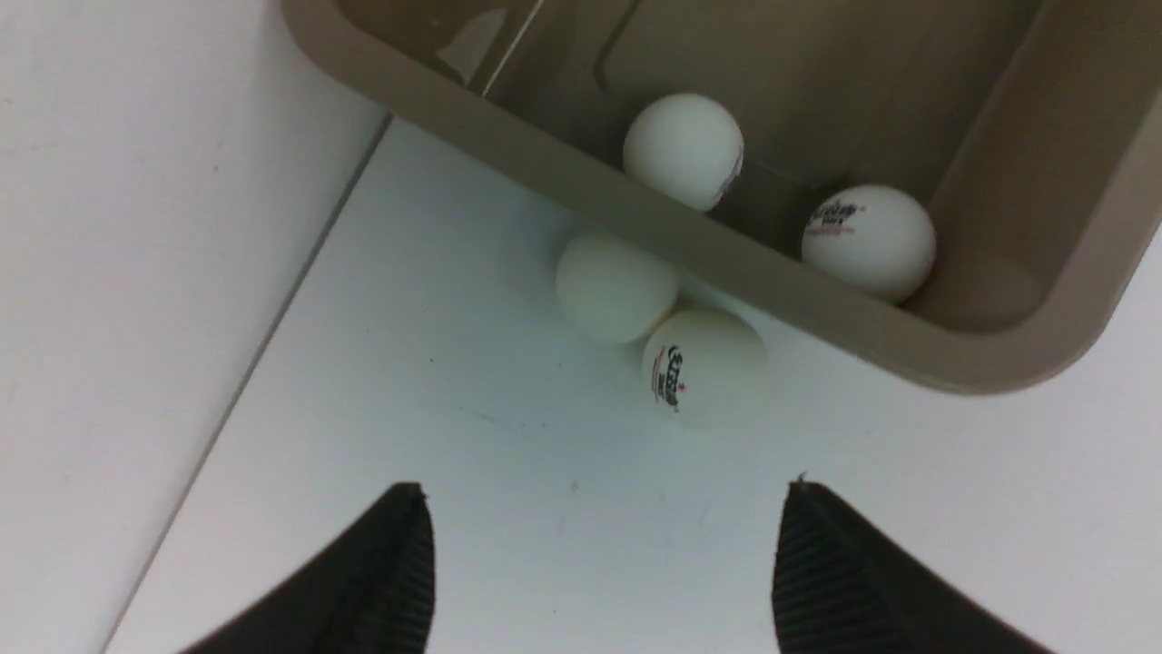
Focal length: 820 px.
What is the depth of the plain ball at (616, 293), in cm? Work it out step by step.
Physical span ≈ 3.8 cm
Edge pixels: (557, 264), (664, 317)
Apparent span = √((664 - 557)² + (317 - 264)²) = 119 px
Depth = focal length · physical span / apparent span = 820 · 3.8 / 119 = 26.2 cm
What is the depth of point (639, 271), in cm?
25.3
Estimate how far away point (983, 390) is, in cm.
18.5
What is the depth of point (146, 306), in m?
0.247
